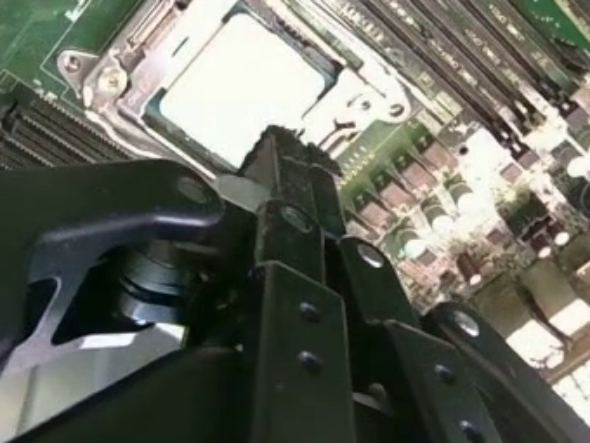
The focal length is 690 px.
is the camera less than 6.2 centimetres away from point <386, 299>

No

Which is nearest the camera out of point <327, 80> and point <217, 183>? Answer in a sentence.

It looks like point <217, 183> is nearer.

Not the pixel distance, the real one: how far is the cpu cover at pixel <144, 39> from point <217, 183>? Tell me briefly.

Just about 9.9 centimetres.

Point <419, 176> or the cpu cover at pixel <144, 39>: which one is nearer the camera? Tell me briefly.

Closer: the cpu cover at pixel <144, 39>

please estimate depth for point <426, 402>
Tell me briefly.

Close to 8.6 centimetres.

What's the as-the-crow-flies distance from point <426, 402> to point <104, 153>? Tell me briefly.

Somewhere around 17.2 centimetres.

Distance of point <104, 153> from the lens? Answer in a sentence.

It's about 23.1 centimetres away.

